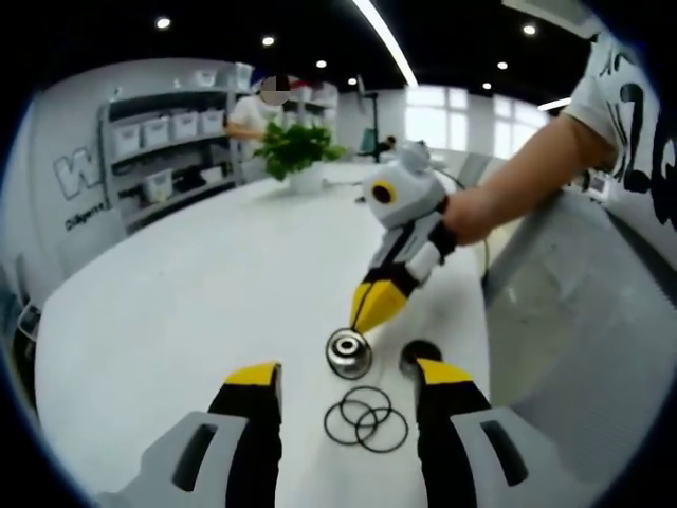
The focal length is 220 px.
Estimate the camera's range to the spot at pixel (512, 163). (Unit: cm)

20.9 cm

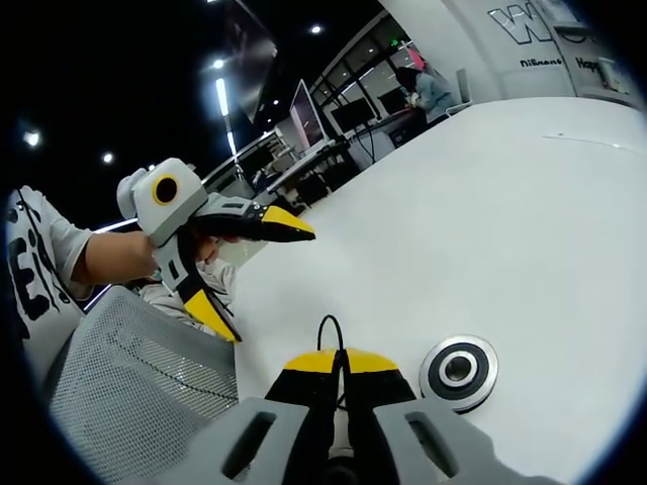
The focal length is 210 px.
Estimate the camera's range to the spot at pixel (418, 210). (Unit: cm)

25.2 cm

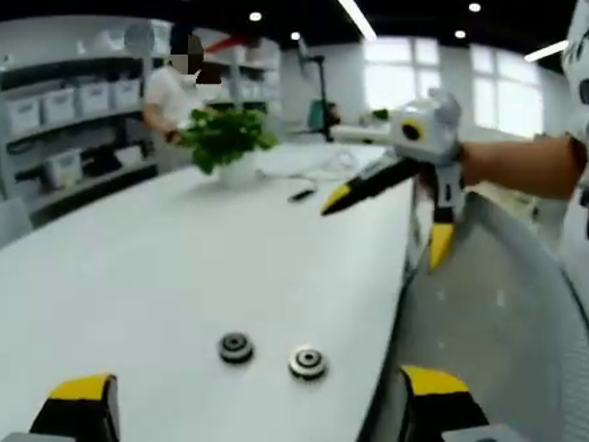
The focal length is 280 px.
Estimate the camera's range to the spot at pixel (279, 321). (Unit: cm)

36.8 cm

